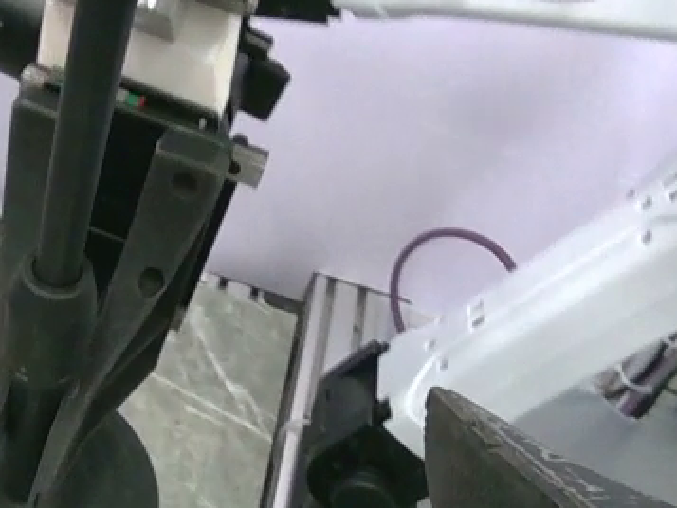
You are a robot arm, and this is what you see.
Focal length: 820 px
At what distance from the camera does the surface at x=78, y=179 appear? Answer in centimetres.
18.2 centimetres
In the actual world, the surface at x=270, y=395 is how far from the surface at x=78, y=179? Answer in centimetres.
46.3 centimetres
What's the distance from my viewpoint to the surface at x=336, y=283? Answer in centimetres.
76.5 centimetres
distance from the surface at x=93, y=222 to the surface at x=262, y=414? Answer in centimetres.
37.3 centimetres
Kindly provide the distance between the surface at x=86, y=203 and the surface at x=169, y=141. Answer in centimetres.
5.4 centimetres
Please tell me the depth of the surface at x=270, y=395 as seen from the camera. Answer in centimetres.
62.7 centimetres
